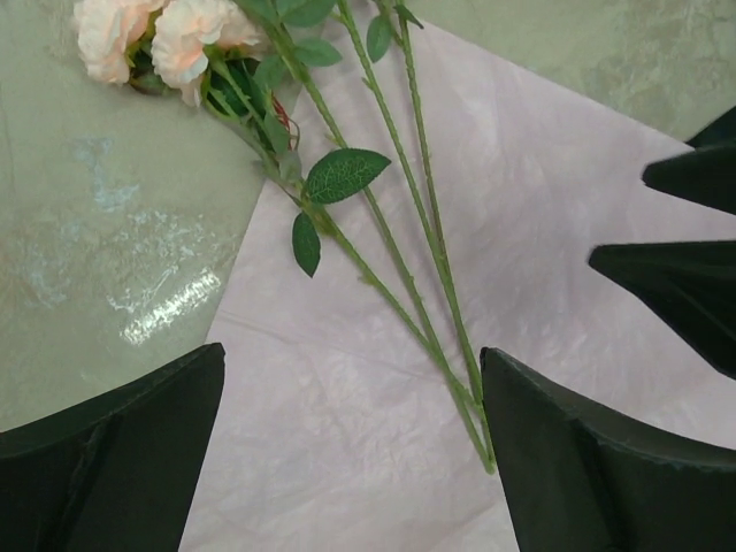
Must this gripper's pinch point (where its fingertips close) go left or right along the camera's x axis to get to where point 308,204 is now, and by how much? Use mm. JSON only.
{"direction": "left", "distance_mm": 39}

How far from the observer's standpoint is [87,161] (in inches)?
12.54

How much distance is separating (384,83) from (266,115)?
104 mm

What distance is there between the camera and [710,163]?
0.706 ft

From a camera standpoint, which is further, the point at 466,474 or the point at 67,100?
the point at 466,474

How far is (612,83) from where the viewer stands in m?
0.387

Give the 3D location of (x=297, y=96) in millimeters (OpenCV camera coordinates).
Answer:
(-60, -140, 341)

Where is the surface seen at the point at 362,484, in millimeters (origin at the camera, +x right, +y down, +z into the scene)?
(-10, 164, 358)

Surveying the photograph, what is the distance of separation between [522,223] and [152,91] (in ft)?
0.995

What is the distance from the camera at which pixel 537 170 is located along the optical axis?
37.6 centimetres

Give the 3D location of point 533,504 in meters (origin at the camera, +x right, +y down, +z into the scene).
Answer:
(0.035, 0.050, 0.100)

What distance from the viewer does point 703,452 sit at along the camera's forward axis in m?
0.065

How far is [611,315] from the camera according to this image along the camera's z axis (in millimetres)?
394

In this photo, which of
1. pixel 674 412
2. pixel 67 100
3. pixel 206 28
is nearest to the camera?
pixel 206 28

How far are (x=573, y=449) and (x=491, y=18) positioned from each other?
38.2cm

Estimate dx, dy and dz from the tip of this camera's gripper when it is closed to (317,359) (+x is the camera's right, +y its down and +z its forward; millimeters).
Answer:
(-37, 38, 201)

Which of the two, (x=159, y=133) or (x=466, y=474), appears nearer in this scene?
(x=159, y=133)

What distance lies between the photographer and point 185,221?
0.332 meters

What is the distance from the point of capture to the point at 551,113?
1.238ft

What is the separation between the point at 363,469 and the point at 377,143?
0.853ft

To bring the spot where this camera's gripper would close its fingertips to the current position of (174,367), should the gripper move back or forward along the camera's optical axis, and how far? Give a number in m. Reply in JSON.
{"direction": "back", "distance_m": 0.031}

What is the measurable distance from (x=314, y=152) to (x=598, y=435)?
0.308 metres

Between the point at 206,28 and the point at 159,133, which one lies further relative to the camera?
the point at 159,133

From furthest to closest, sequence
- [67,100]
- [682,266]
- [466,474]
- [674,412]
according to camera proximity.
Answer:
[674,412] → [466,474] → [67,100] → [682,266]

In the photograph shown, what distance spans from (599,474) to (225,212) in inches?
12.39

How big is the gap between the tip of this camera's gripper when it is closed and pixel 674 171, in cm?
19.9

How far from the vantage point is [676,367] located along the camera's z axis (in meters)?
0.408
